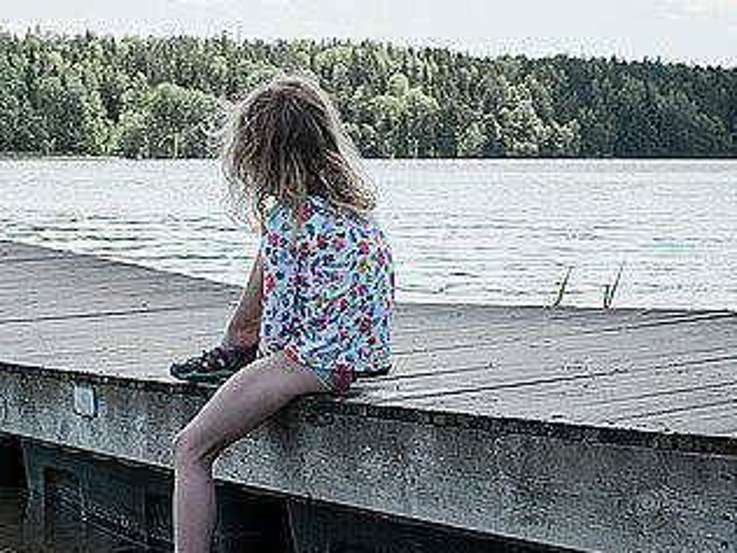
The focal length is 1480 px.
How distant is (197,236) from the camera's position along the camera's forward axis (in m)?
30.0

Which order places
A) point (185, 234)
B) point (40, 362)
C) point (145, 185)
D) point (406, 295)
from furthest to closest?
point (145, 185)
point (185, 234)
point (406, 295)
point (40, 362)

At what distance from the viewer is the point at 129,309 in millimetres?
8109

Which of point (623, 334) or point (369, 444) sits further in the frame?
point (623, 334)

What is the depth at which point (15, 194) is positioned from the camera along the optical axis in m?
52.6

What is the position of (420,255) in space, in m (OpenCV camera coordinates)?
(0.93, -0.38, 26.59)

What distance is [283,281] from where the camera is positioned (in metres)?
4.40

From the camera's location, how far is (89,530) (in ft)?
20.1

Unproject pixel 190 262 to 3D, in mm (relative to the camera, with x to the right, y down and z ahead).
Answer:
(-2785, -217, 22976)

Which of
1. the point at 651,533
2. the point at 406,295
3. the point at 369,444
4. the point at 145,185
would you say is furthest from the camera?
the point at 145,185

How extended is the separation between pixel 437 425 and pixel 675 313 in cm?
302

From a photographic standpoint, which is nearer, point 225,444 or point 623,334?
point 225,444

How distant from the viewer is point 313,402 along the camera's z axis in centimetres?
440

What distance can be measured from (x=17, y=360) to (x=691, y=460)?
329 centimetres

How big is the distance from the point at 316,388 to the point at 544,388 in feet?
2.25

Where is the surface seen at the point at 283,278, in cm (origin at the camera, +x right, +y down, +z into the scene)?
(-25, 1, 440)

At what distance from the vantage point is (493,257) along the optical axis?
2628cm

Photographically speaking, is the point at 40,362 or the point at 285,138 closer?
the point at 285,138

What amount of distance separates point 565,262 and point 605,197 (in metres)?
29.8

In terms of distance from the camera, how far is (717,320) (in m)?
6.41

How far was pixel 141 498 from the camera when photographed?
585cm

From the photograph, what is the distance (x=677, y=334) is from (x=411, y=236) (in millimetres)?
25930

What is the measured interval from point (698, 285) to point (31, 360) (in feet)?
56.1
